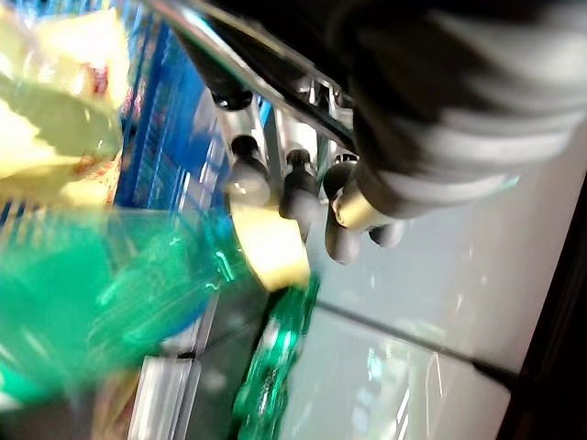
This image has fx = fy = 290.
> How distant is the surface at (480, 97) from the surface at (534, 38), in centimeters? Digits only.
1.0
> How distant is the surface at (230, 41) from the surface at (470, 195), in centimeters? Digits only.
7.3
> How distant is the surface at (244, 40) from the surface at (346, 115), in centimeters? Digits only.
5.1
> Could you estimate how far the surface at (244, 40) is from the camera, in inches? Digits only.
3.0
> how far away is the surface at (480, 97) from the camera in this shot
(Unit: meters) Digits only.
0.048
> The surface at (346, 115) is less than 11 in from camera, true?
Yes.
